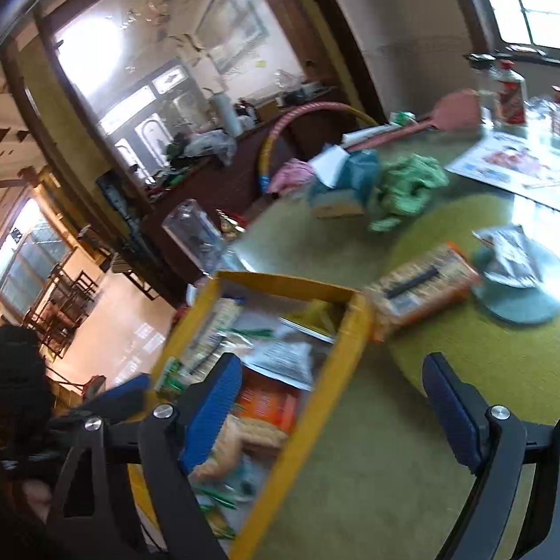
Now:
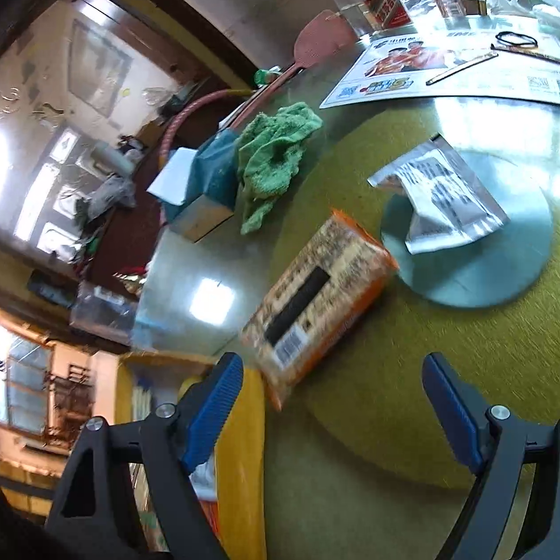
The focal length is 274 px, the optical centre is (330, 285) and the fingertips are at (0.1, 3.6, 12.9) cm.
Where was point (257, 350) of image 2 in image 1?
[376, 299]
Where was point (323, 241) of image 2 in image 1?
[440, 254]
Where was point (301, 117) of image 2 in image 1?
[437, 173]
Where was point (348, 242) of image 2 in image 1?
[455, 260]
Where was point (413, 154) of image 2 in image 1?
[503, 229]
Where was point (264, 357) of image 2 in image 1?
[382, 304]
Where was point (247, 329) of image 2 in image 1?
[371, 286]
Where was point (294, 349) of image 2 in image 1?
[408, 306]
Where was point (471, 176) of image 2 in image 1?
[530, 254]
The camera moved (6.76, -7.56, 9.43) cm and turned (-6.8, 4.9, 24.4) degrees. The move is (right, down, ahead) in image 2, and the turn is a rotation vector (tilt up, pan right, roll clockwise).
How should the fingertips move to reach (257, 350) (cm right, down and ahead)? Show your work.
In image 1: (376, 299)
Lens distortion: small
Corrected for the turn = (376, 299) rotated by (6.8, -4.9, -24.4) degrees = (348, 252)
Parallax in y = 252 - 350 = -98 px
Pixels from centre = 252 - 285 = -33 px
Depth = (focal length * move down - pixels from centre * move ahead) / parallax = (274 * (-7.56) - (-33) * 9.43) / (-98) = (-2071.44 - (-311.19)) / (-98) = -1760.25 / (-98) = 18.0 cm
Right of the camera: about -5.1 cm
Down from the camera: about 4.5 cm
Offset = (right, down, depth) - fingertips = (-5.1, 4.5, 18.0) - (0.1, 3.6, 12.9) = (-5.2, 0.9, 5.1) cm
Between the fingers? no
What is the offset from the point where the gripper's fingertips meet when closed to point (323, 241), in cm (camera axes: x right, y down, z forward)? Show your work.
In image 1: (440, 254)
Lens distortion: too large to triangulate
Depth: about 17.8 cm
Right of the camera = (x - centre x) * depth / focal length = (323 - 330) * 17.8 / 274 = -0.5 cm
Down from the camera = (y - centre y) * depth / focal length = (241 - 285) * 17.8 / 274 = -2.9 cm
Offset = (right, down, depth) - fingertips = (-0.5, -2.9, 17.8) - (0.1, 3.6, 12.9) = (-0.6, -6.5, 4.9) cm
Between the fingers? no
